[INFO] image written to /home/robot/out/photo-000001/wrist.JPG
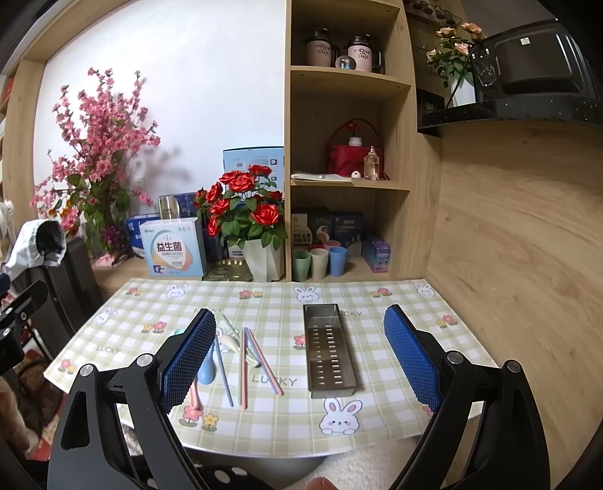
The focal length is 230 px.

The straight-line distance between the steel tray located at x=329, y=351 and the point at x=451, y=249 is 20.6 inches.
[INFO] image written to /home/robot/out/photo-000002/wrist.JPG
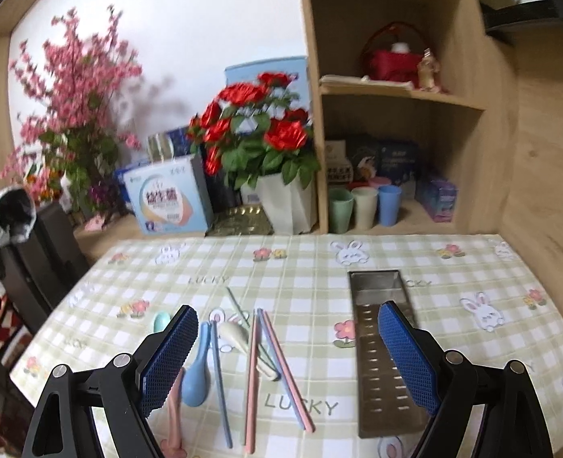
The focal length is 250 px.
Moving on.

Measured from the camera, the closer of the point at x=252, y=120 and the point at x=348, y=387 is the point at x=348, y=387.
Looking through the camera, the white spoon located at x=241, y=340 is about 13.8 inches away.
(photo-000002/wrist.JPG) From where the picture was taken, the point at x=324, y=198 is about 22.5 inches away.
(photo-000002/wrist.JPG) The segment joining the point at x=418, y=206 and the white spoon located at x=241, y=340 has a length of 28.1 inches.
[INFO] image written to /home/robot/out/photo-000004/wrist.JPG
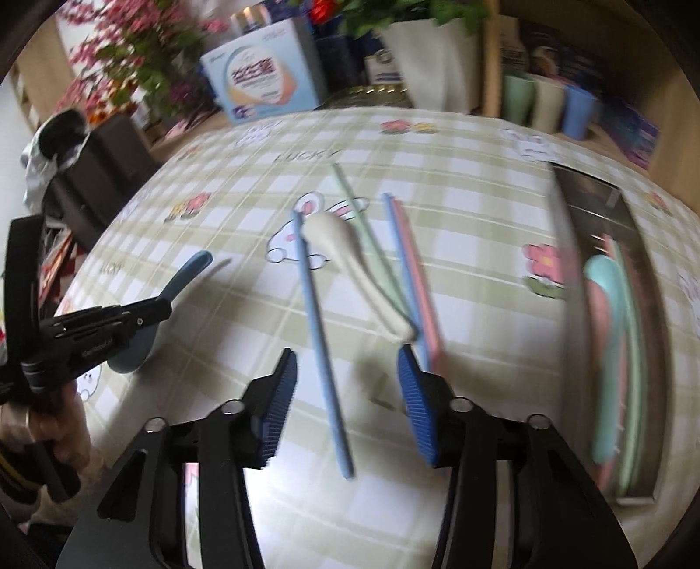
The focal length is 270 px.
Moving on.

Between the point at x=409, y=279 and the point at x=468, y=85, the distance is 15.2 inches.
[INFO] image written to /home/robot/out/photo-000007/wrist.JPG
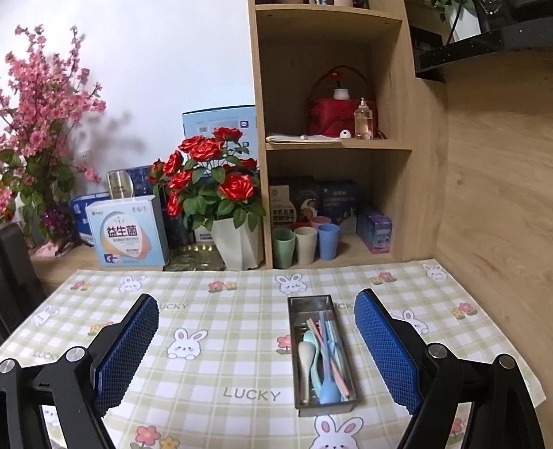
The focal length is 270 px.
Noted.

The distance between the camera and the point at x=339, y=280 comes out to 28.1 inches.
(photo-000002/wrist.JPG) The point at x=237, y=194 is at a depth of 34.7 inches.
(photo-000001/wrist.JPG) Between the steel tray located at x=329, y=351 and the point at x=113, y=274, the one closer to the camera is the steel tray located at x=329, y=351.
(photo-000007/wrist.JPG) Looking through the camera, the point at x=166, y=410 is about 13.4 inches away.
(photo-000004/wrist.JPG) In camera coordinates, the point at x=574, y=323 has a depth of 4.8 inches.
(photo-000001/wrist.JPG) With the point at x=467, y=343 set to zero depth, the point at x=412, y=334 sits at -15.3 inches.
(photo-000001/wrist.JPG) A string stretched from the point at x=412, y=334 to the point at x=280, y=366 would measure 17.8 inches.
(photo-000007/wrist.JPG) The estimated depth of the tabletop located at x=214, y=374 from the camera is 16.8 inches.
